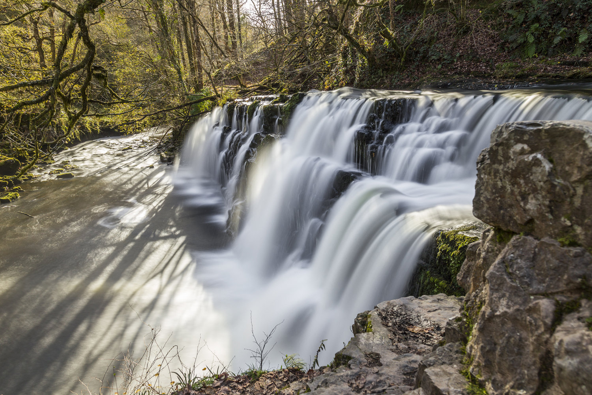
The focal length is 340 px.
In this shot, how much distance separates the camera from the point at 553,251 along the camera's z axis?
135 cm

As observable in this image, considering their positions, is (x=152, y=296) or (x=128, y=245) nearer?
(x=152, y=296)

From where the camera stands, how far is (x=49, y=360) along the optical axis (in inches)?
172

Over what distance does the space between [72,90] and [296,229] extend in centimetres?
469

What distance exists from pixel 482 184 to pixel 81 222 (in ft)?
30.1

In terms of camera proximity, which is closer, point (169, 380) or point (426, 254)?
point (426, 254)

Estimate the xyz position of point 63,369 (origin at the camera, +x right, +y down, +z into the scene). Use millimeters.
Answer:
(-2911, 2154, 4262)

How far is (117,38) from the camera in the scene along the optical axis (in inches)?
499

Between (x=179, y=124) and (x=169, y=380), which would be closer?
(x=169, y=380)

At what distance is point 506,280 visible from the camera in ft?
4.81

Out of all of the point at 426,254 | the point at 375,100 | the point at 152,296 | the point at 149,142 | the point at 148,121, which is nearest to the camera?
the point at 426,254

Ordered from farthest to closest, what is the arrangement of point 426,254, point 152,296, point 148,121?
point 148,121 > point 152,296 > point 426,254

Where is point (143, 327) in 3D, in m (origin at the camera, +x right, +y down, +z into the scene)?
(-2.24, 1.90, 4.97)

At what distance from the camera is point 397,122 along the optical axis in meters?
6.84

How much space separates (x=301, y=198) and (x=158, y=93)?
9.82 m

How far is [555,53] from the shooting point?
9766 millimetres

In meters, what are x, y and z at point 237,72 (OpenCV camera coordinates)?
(-2.11, -4.48, 12.23)

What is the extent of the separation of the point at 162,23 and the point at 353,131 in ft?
29.7

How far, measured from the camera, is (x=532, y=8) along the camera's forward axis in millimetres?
10641

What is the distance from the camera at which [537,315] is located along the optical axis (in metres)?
1.33

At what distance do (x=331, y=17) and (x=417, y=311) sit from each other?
995 centimetres

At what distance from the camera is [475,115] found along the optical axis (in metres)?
6.05

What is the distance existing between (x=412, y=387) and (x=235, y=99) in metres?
12.8
